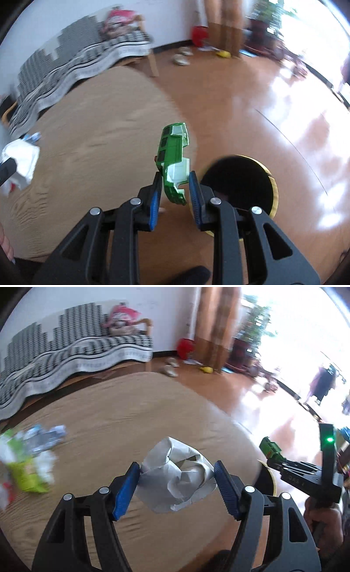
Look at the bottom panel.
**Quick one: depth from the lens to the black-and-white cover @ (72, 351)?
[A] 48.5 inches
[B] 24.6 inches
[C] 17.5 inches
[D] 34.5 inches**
B

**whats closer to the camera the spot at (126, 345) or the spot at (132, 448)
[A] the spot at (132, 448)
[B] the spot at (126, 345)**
A

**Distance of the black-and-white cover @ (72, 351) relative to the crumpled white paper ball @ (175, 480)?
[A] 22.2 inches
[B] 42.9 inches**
B

